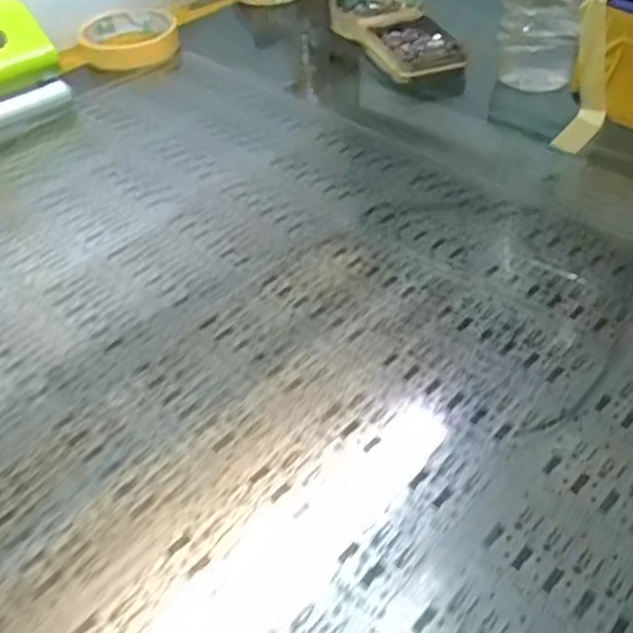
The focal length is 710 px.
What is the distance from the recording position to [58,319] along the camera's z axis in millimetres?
389

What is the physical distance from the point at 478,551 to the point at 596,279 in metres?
0.172

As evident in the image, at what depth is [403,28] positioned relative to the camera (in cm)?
62.4

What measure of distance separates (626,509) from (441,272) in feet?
0.515

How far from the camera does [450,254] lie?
0.408 m

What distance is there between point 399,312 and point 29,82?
1.294 ft

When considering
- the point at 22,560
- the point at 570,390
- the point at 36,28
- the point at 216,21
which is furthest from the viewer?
the point at 216,21

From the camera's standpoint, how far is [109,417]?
1.113ft

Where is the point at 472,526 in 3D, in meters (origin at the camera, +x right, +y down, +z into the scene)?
(0.062, 0.083, 0.288)

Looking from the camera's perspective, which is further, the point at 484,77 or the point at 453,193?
the point at 484,77

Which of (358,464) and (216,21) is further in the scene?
(216,21)

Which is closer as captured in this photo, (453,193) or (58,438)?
(58,438)

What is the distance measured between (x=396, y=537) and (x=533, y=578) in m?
0.053

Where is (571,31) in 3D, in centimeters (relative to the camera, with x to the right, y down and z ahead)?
(19.4, -21.7, 52.2)

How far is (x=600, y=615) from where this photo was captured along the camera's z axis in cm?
26.2

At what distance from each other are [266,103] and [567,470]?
37.1 cm

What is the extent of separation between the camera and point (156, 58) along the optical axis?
25.04 inches

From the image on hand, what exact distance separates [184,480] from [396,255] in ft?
0.587

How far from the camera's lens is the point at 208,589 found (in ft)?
0.907

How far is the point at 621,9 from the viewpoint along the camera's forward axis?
45.7 centimetres

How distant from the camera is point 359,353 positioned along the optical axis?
0.357 meters

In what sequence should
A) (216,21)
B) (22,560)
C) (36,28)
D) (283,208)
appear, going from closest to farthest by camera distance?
(22,560) → (283,208) → (36,28) → (216,21)

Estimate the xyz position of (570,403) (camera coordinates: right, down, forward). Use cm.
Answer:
(11.6, 3.9, 32.6)
